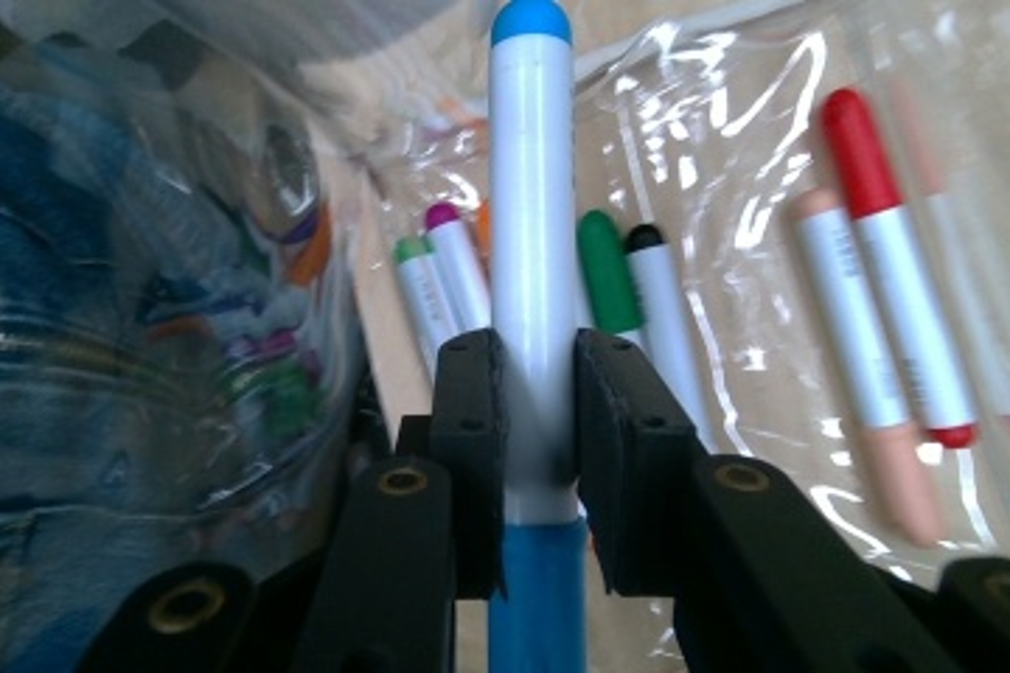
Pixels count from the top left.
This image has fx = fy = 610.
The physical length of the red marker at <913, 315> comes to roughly 13.4 centimeters.
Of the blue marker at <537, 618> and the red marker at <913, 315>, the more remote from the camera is the red marker.
